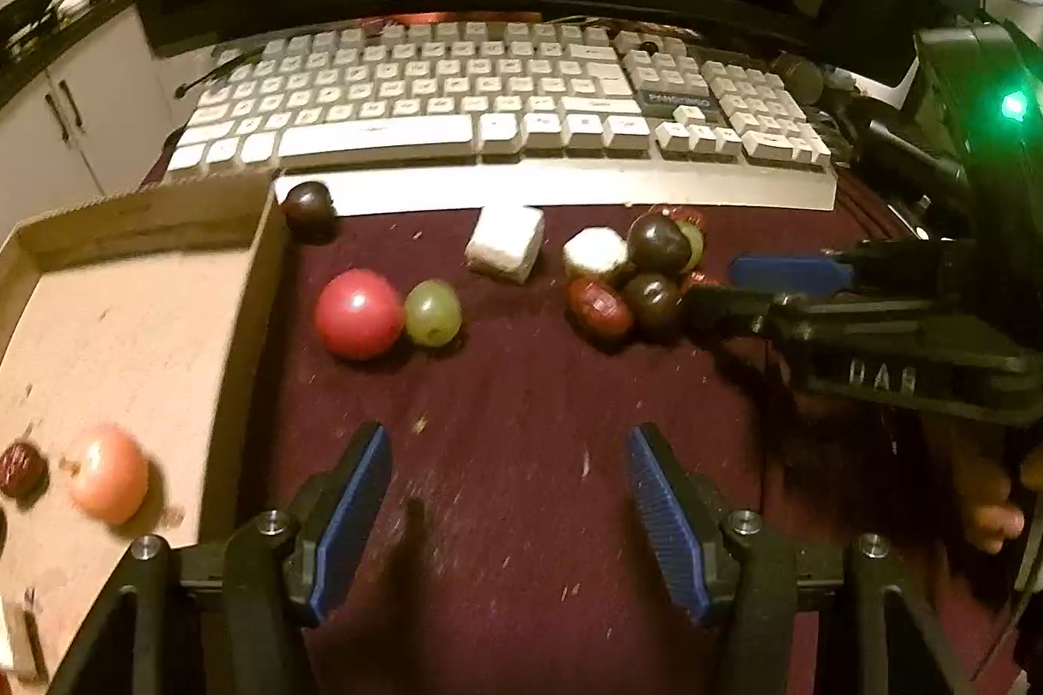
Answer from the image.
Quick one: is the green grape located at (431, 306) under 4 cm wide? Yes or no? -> yes
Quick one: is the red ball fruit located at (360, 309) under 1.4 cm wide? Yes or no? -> no
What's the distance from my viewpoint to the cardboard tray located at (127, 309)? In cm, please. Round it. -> It's about 17 cm away.
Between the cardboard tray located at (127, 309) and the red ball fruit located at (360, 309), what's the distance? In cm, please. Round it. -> Roughly 13 cm.
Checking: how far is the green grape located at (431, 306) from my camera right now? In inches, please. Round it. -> Close to 6 in.
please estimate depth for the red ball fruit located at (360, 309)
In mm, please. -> Close to 152 mm.
